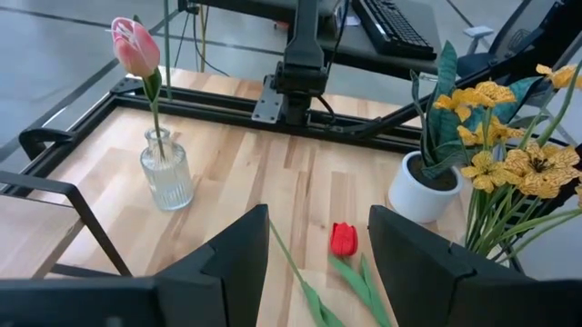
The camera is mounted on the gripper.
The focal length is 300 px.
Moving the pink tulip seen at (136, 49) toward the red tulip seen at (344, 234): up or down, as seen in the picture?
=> Down
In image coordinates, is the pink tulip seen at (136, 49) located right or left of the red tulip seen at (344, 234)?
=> Left
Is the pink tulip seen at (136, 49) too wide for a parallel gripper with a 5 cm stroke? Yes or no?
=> No
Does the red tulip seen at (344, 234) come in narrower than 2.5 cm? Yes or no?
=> No
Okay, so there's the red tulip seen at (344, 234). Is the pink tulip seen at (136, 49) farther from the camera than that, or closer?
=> Closer
